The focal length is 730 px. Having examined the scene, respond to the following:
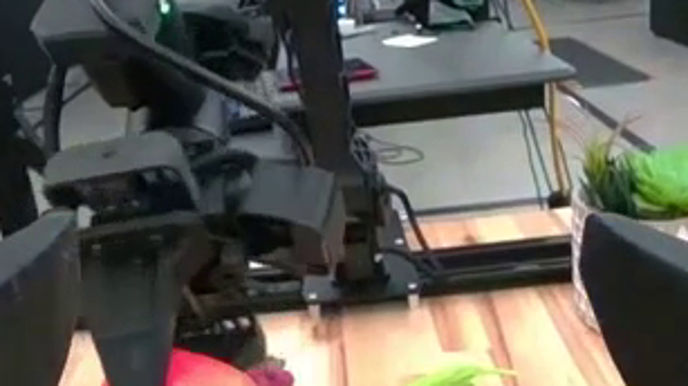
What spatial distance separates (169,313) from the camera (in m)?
0.286

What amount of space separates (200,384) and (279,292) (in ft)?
1.761

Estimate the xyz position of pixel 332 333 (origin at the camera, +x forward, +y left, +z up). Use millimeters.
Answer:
(762, 14, -141)

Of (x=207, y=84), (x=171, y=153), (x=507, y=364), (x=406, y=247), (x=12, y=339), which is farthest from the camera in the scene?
(x=406, y=247)

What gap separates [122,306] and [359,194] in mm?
498

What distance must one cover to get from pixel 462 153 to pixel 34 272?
3419mm

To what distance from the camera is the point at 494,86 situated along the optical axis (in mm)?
1079

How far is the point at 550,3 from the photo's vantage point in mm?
6096

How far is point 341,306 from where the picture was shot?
0.801m

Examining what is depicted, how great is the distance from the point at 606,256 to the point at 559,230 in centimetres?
83.0

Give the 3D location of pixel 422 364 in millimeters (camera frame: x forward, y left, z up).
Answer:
(704, -70, -157)

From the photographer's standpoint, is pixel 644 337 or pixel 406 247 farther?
pixel 406 247

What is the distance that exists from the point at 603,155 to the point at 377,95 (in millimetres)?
428

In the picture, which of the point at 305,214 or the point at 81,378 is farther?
the point at 81,378

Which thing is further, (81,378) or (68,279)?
(81,378)

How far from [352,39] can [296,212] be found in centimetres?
113.5

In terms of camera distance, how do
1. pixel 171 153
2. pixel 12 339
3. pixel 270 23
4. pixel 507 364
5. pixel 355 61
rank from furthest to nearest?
1. pixel 355 61
2. pixel 507 364
3. pixel 270 23
4. pixel 171 153
5. pixel 12 339

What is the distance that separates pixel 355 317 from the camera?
0.785 meters

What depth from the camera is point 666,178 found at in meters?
0.666

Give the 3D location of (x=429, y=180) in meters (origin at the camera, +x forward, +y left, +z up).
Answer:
(3.172, -0.354, 0.059)

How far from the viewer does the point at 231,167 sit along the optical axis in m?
0.363

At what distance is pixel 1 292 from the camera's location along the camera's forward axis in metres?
0.078

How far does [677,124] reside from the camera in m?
3.530
